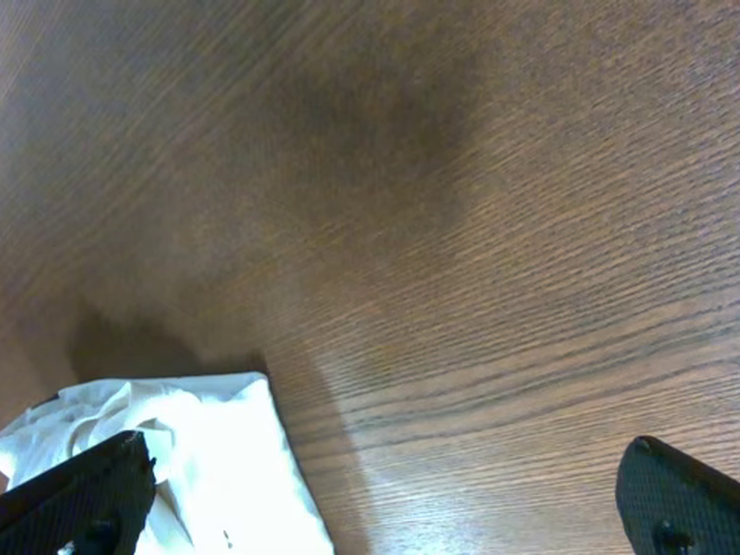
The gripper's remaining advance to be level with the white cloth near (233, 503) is 13 cm.
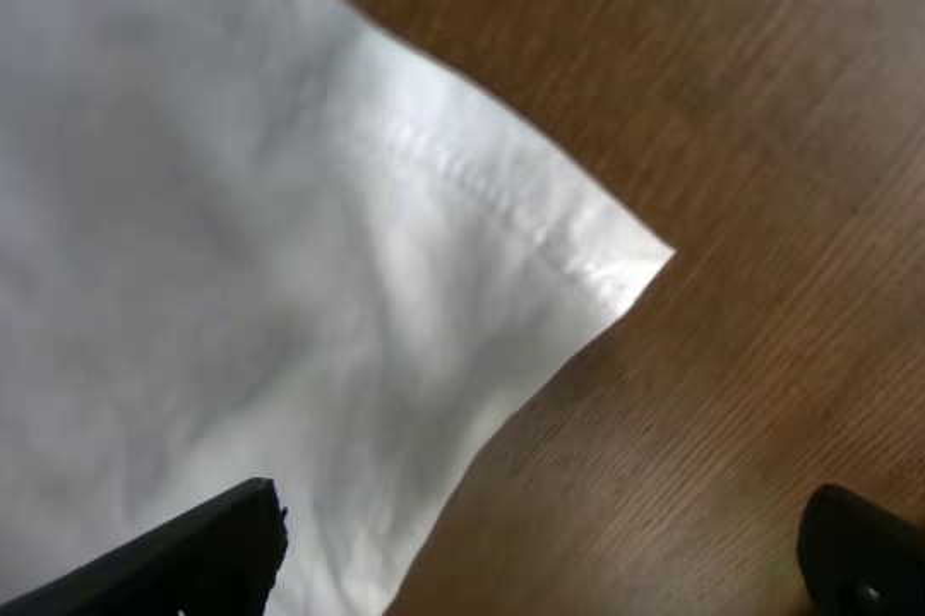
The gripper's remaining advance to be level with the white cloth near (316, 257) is 5 cm.
